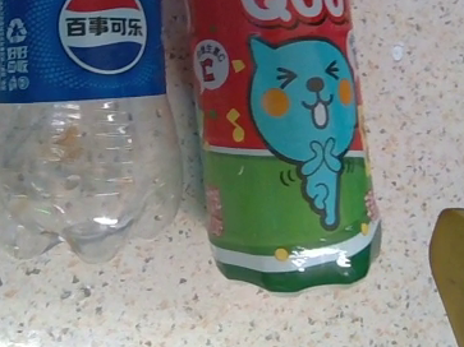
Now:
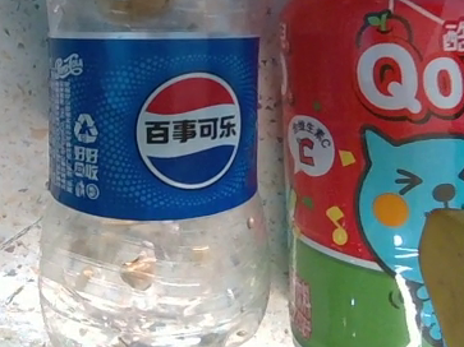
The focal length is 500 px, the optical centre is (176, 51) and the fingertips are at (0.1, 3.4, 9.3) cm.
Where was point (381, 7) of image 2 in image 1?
out of view
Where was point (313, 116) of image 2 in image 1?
[211, 38]
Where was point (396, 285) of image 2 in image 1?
[285, 165]
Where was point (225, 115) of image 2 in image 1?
[132, 17]
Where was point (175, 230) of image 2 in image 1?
[95, 110]
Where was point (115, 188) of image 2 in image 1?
[42, 75]
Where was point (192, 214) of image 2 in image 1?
[108, 96]
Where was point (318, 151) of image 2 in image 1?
[217, 66]
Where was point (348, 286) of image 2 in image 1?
[248, 176]
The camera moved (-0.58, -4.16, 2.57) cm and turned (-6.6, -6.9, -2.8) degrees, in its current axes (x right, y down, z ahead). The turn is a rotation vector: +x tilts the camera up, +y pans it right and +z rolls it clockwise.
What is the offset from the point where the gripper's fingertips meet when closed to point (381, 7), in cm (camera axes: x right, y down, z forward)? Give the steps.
Match in image 1: out of view, so can't triangulate
Depth by eye ≈ 12.8 cm
Right of the camera = (x − centre x) × depth ÷ focal length = (381 − 176) × 12.8 ÷ 500 = 5.2 cm
Down from the camera = (y − centre y) × depth ÷ focal length = (7 − 51) × 12.8 ÷ 500 = -1.1 cm
Offset = (right, down, depth) − fingertips = (5.2, -1.1, 12.8) − (0.1, 3.4, 9.3) = (5.1, -4.5, 3.5) cm
Between the fingers? no
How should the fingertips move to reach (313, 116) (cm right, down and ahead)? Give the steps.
Match in image 1: (211, 38)
Lens distortion: small
Corrected for the turn = (211, 38) rotated by (6.6, 6.9, 2.8) degrees = (275, -18)
Shift in y = -18 − 116 = -134 px
Pixels from centre = -18 − 51 = -69 px
Depth = (focal length × move down − pixels from centre × move ahead) ÷ shift = (500 × (-4.16) − (-69) × 2.57) ÷ (-134) = (-2080 − (-177.33)) ÷ (-134) = -1902.67 ÷ (-134) = 14.2 cm
Right of the camera = (x − centre x) × depth ÷ focal length = (313 − 176) × 14.2 ÷ 500 = 3.9 cm
Down from the camera = (y − centre y) × depth ÷ focal length = (116 − 51) × 14.2 ÷ 500 = 1.8 cm
Offset = (right, down, depth) − fingertips = (3.9, 1.8, 14.2) − (0.1, 3.4, 9.3) = (3.8, -1.6, 4.9) cm
Between the fingers? no
